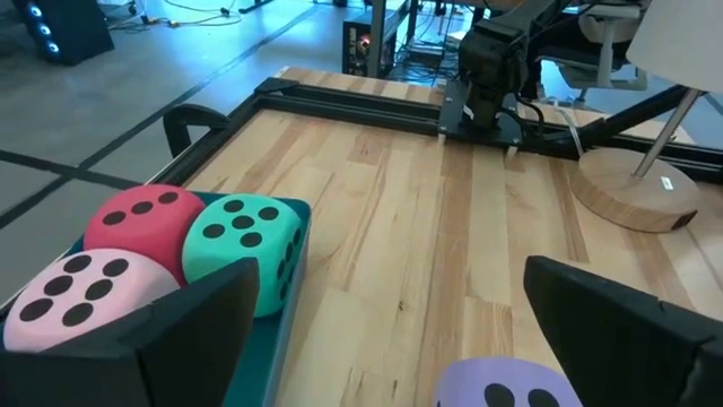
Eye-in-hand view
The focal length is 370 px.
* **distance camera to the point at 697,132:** 236 centimetres
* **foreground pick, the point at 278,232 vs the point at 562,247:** The point at 278,232
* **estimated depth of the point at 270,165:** 50 centimetres
